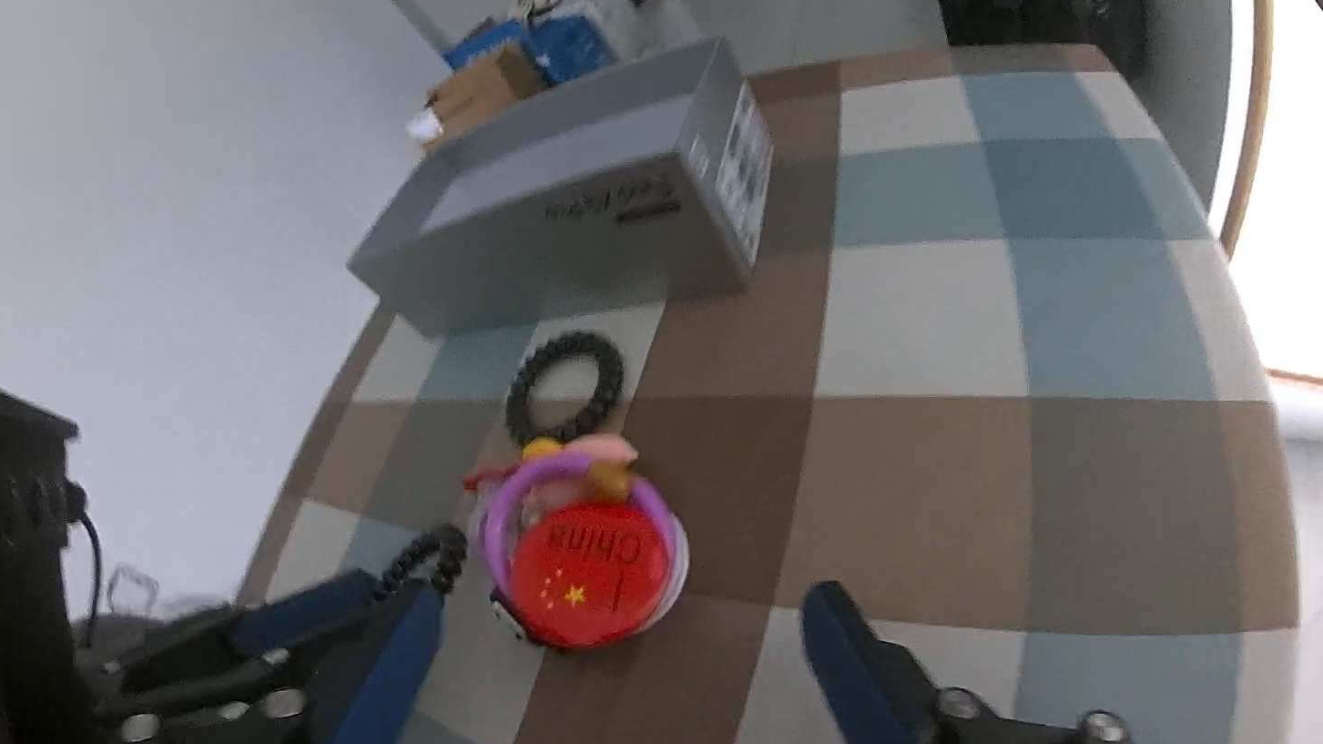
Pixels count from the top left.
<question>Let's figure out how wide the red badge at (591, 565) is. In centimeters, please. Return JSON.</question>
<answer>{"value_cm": 4.0}</answer>
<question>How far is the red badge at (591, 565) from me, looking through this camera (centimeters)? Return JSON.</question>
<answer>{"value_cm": 13.7}</answer>
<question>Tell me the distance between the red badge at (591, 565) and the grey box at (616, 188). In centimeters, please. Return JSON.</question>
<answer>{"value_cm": 11.2}</answer>
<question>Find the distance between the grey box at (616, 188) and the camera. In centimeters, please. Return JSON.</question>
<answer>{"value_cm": 16.2}</answer>
